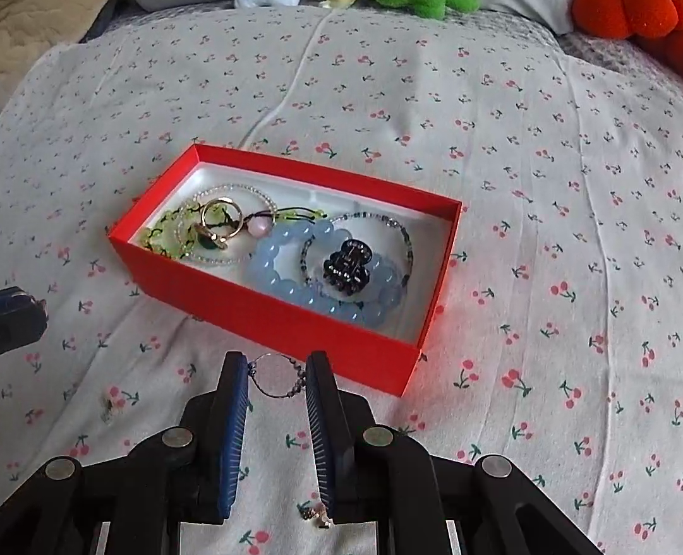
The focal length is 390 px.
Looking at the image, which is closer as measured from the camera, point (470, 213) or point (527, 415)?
point (527, 415)

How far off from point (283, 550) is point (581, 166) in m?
0.365

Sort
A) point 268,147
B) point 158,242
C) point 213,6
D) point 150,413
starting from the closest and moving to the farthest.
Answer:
point 150,413 → point 158,242 → point 268,147 → point 213,6

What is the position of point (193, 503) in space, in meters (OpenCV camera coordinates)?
(-0.026, 0.043, 0.060)

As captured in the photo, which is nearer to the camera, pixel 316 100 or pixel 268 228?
pixel 268 228

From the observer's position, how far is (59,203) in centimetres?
27.6

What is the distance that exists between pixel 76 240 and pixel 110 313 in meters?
0.082

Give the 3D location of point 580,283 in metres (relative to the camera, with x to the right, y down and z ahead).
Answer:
(0.160, 0.005, 0.224)

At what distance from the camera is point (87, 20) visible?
0.550 m

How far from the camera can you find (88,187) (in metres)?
0.289

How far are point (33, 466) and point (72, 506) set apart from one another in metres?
0.175

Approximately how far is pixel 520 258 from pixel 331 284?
0.133 m

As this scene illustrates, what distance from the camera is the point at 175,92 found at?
1.236ft

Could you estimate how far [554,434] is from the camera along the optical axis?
170 mm

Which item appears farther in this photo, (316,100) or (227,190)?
(316,100)

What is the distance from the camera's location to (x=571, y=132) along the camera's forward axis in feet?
1.019

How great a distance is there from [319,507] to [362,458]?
0.106 meters

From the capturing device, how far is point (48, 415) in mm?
172

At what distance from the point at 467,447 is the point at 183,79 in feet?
1.469

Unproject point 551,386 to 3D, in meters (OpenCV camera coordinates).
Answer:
(0.118, 0.059, 0.187)

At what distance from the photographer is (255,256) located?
0.200m

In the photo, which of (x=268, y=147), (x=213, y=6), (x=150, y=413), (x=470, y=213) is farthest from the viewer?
(x=213, y=6)

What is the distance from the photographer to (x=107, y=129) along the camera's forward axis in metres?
0.341
